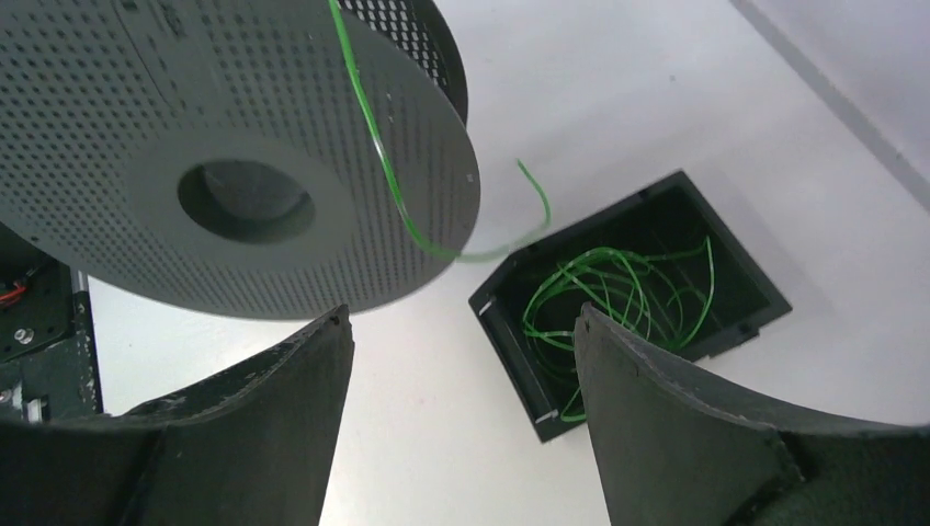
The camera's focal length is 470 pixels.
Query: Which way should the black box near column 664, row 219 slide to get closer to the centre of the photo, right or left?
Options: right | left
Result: left
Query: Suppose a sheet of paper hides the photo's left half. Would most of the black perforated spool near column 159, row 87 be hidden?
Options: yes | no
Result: yes
